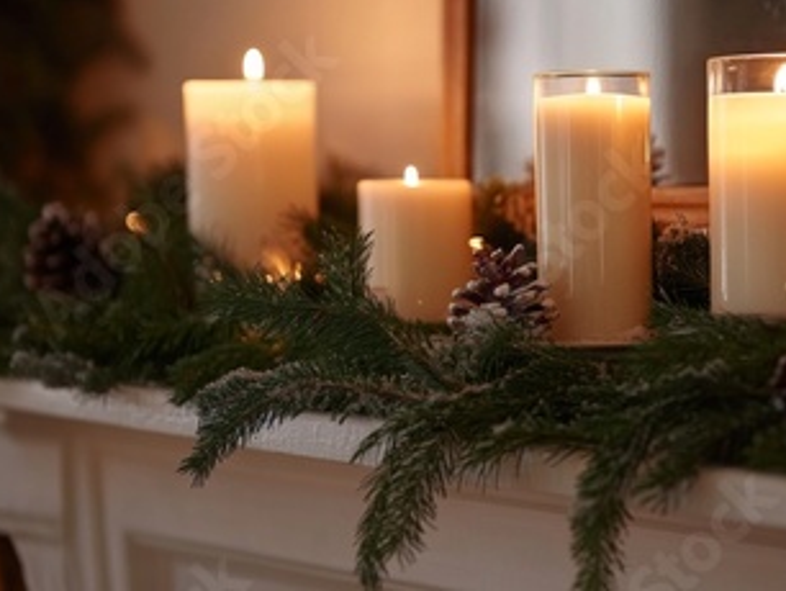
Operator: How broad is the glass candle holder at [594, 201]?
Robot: Roughly 0.06 m.
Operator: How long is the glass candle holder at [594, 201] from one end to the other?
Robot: Roughly 0.16 m.
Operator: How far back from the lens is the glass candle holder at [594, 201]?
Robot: Roughly 1.46 m.
